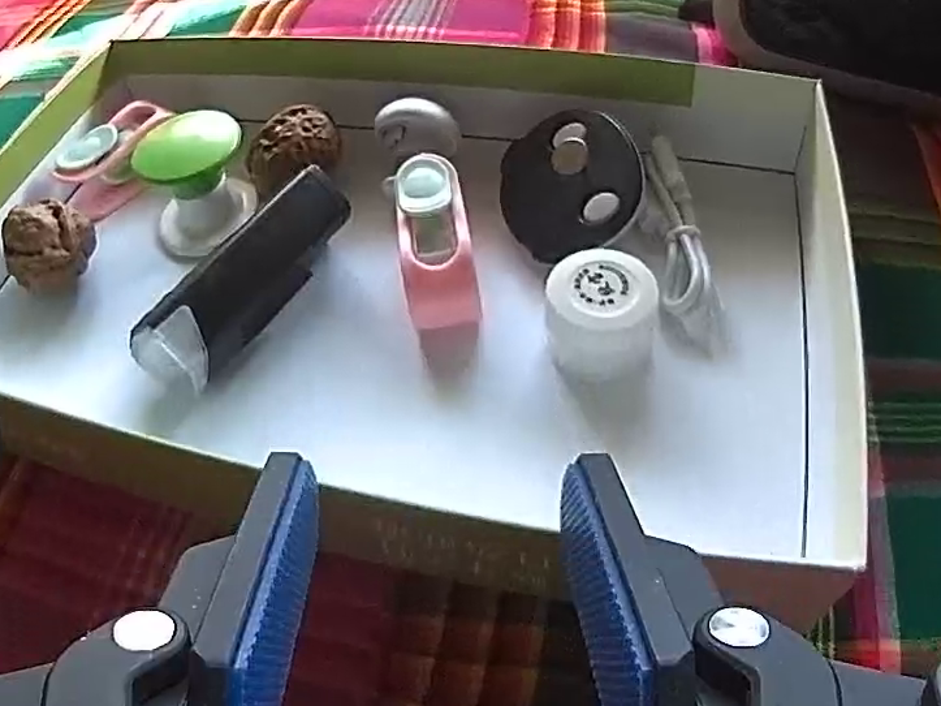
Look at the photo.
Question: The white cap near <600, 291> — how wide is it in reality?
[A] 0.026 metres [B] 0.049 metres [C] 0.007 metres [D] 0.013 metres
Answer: A

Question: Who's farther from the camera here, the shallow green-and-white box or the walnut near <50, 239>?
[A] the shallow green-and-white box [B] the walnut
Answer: B

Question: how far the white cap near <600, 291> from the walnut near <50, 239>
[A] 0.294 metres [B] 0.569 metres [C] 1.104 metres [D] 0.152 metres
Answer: D

